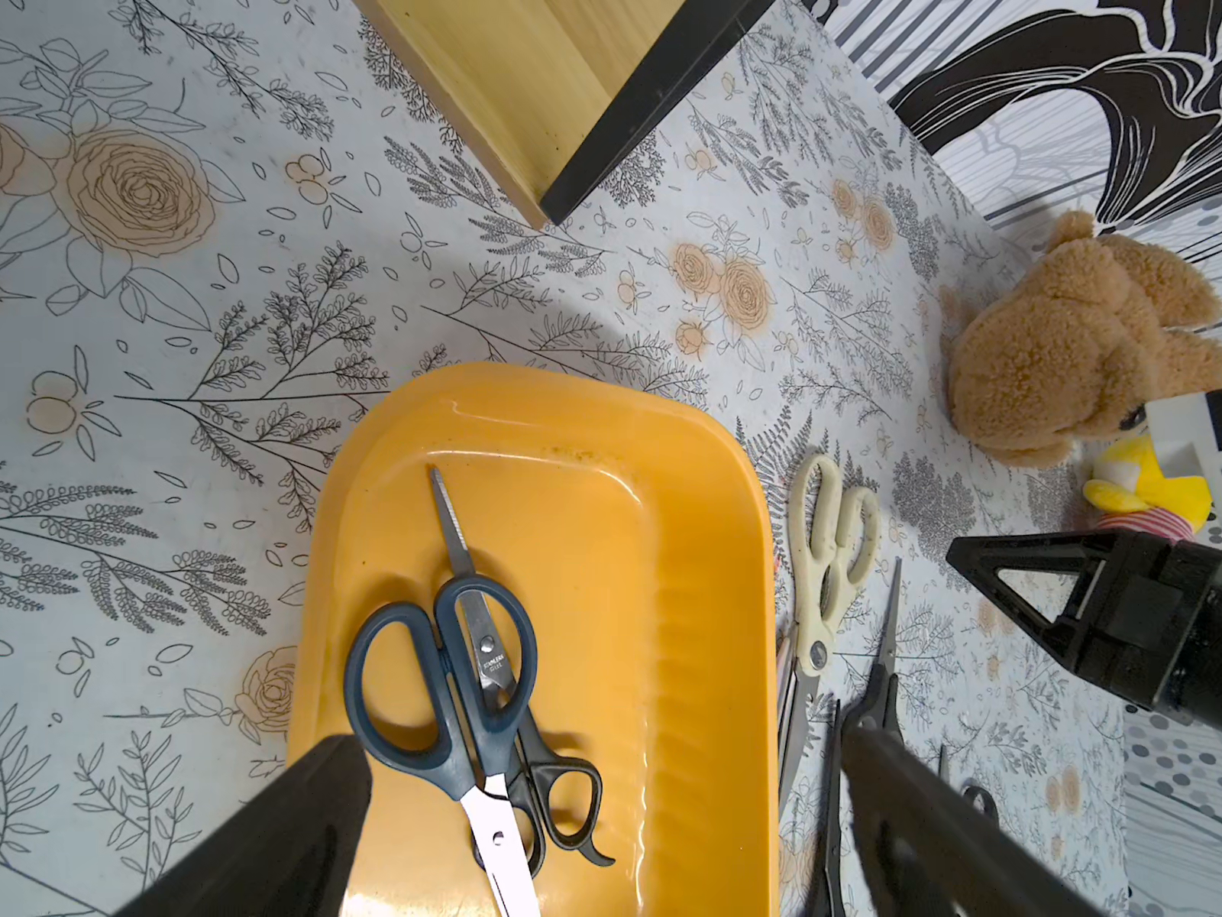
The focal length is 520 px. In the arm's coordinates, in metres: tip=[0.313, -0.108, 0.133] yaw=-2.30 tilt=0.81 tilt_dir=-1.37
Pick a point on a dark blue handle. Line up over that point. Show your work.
Dark blue handle: at (441, 762)
Where the gripper would land: (437, 654)
Error right in the image ≈ 0.002 m
Error up in the image ≈ -0.034 m
Image right, in the arm's axes = (cos(yaw), sin(yaw)) = (cos(-2.30), sin(-2.30)) = (-0.666, -0.746)
Image up, in the arm's axes = (-sin(yaw), cos(yaw)) = (0.746, -0.666)
Move = error right · image right + error up · image up = 0.002 · (-0.666, -0.746) + (-0.034) · (0.746, -0.666) = (-0.027, 0.021) m
Target = tip + move = (0.313, -0.108) + (-0.027, 0.021) = (0.286, -0.087) m
Distance to move = √((-0.027)² + 0.021²) = 0.034 m
Lined up before the move (within 0.02 m)? 0.034 ≥ 0.02, so no
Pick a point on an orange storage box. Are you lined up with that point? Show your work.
Orange storage box: at (603, 485)
Where the gripper would land: (437, 654)
Error right in the image ≈ 0.078 m
Error up in the image ≈ 0.060 m
Image right, in the arm's axes = (cos(yaw), sin(yaw)) = (cos(-2.30), sin(-2.30)) = (-0.666, -0.746)
Image up, in the arm's axes = (-sin(yaw), cos(yaw)) = (0.746, -0.666)
Move = error right · image right + error up · image up = 0.078 · (-0.666, -0.746) + 0.060 · (0.746, -0.666) = (-0.007, -0.098) m
Target = tip + move = (0.313, -0.108) + (-0.007, -0.098) = (0.306, -0.206) m
Distance to move = √((-0.007)² + (-0.098)²) = 0.098 m
Lined up (within 0.02 m)? 0.098 ≥ 0.02, so no
